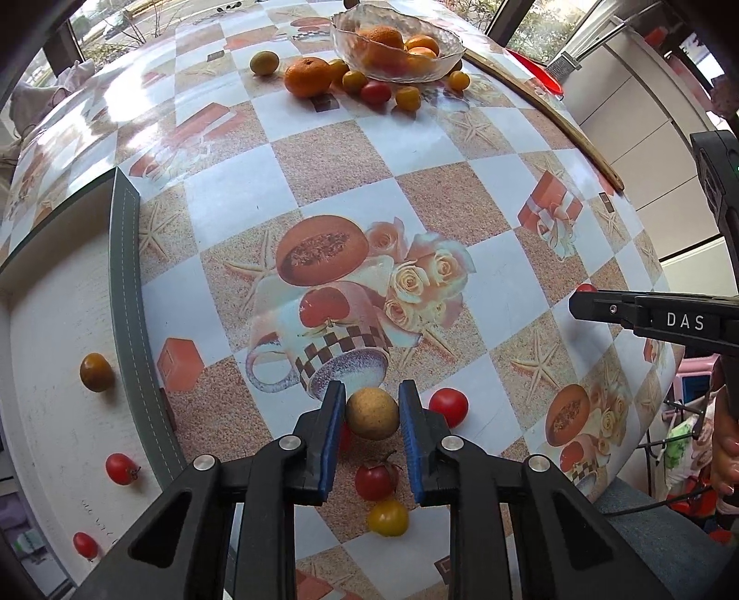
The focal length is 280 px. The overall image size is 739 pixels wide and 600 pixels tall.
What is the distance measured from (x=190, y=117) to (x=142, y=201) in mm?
88

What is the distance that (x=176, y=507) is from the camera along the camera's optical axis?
0.150ft

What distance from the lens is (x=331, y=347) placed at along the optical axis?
14.7 cm

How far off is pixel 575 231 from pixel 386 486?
0.813 ft

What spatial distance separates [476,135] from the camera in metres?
0.198

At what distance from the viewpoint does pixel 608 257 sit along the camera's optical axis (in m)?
0.204

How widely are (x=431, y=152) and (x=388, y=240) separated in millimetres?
87

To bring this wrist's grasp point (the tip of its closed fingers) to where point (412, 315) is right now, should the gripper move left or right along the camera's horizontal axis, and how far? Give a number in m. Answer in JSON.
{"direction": "right", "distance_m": 0.023}

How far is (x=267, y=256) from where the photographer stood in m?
0.150

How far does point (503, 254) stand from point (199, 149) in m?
0.232

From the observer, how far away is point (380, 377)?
0.149 m

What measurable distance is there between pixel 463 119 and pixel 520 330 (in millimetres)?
188

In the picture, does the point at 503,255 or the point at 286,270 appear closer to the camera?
the point at 286,270

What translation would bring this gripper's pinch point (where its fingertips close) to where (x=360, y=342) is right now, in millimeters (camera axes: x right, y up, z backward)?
(-6, 20, -20)

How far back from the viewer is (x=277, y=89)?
17.5cm

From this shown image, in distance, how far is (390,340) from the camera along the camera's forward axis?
0.153 meters

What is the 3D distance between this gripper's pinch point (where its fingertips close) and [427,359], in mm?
41

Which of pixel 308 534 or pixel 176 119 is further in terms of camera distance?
pixel 176 119

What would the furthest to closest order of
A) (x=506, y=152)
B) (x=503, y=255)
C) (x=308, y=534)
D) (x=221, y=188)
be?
(x=506, y=152), (x=503, y=255), (x=221, y=188), (x=308, y=534)

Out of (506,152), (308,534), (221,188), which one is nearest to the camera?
(308,534)

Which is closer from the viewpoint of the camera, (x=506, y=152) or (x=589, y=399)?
(x=589, y=399)

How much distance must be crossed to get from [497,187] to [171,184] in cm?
24.0

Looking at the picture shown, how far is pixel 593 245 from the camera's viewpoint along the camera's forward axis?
0.661 feet

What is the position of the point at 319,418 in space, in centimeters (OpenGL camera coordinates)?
(-1.8, -3.4, -8.9)

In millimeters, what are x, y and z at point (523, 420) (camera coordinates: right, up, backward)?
(99, -68, -158)

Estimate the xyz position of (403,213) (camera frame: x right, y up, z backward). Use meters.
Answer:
(0.020, 0.063, -0.169)

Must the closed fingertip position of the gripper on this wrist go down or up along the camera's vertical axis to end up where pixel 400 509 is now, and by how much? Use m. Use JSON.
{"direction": "down", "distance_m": 0.067}
